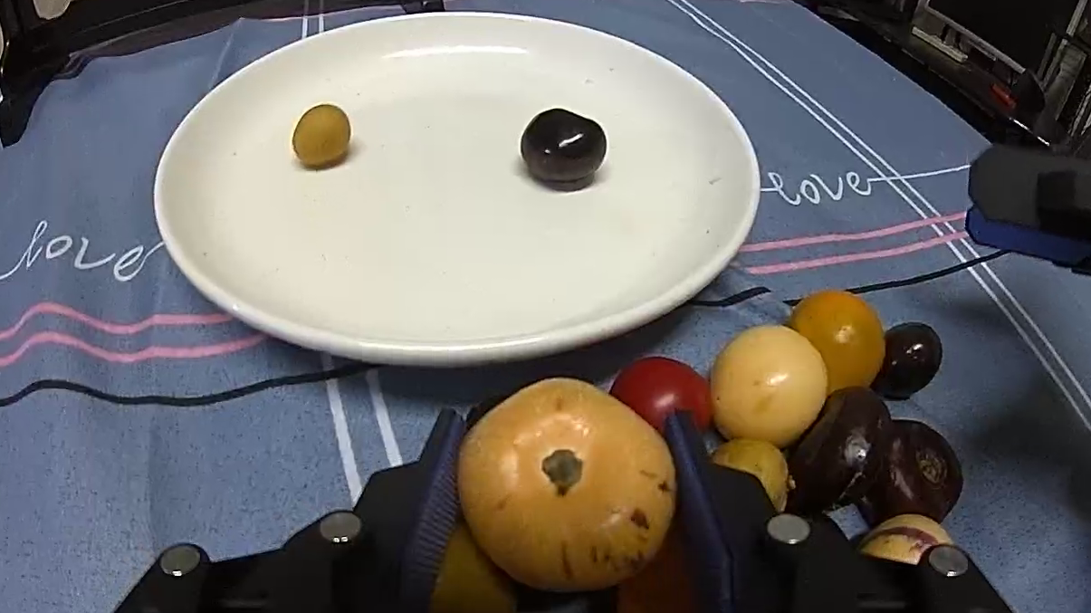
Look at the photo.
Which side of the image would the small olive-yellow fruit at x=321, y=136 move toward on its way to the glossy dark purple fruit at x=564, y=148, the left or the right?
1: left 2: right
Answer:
2: right
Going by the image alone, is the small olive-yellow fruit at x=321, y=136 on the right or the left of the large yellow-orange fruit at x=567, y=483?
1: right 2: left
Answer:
2: left
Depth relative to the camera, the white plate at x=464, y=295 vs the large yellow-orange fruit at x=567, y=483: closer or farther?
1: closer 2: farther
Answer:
2: farther
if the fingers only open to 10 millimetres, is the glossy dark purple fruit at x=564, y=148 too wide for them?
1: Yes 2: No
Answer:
1: Yes
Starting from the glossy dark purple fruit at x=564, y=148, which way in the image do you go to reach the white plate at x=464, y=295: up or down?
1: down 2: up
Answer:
1: down
